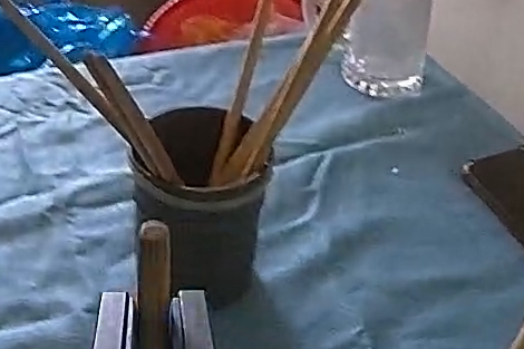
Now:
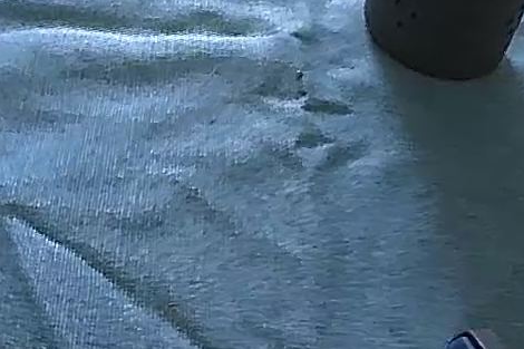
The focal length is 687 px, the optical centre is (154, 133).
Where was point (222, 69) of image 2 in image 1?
out of view
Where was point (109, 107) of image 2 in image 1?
out of view
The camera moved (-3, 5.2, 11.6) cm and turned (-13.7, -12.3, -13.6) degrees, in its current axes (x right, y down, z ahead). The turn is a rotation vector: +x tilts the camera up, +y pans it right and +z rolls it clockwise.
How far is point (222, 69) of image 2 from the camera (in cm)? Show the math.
Match in image 1: out of view, so can't triangulate
Estimated depth ≈ 29.6 cm
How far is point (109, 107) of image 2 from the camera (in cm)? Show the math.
Match in image 1: out of view, so can't triangulate
Estimated depth ≈ 27.9 cm
